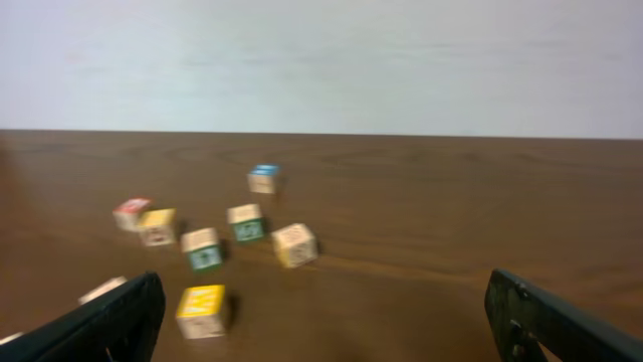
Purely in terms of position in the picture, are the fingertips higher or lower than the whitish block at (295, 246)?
The fingertips are lower in the picture.

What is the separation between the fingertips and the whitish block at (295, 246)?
It's 23.2 centimetres.

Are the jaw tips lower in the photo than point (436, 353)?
No.

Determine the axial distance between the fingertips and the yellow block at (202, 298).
Approx. 13.6 centimetres.

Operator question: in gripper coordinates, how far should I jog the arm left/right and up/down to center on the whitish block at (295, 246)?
Move the gripper 2.4 centimetres to the left and 12.4 centimetres down.

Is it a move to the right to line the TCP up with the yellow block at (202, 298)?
No

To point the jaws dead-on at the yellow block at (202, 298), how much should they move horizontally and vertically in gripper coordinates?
The in-plane displacement from the gripper axis to the yellow block at (202, 298) amounts to 9.9 centimetres to the left and 13.4 centimetres down.

